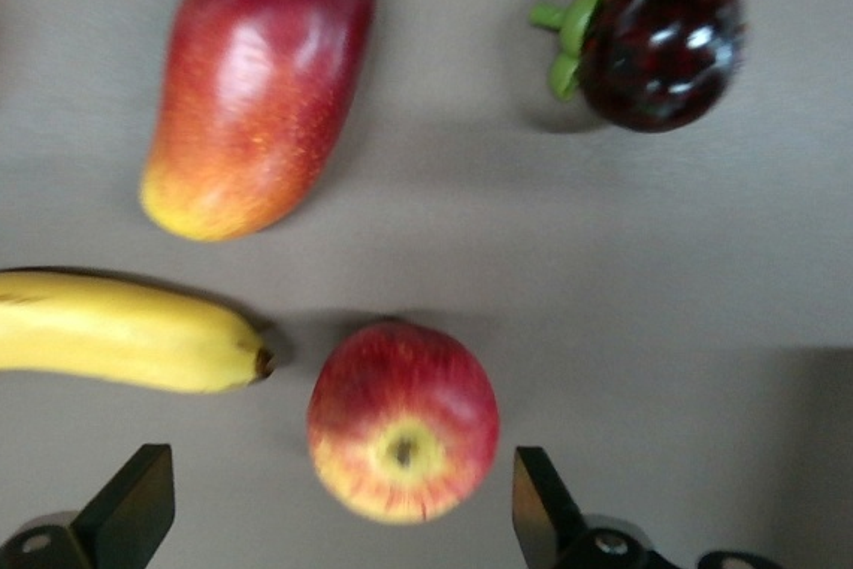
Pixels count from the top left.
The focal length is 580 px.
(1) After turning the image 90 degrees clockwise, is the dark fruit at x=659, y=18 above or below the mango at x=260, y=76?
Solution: Below
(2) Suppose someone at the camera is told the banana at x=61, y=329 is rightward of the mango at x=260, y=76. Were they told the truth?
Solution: No
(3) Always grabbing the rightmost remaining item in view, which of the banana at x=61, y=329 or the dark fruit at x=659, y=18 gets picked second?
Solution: The banana
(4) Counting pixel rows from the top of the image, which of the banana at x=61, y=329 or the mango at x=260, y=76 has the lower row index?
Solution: The mango
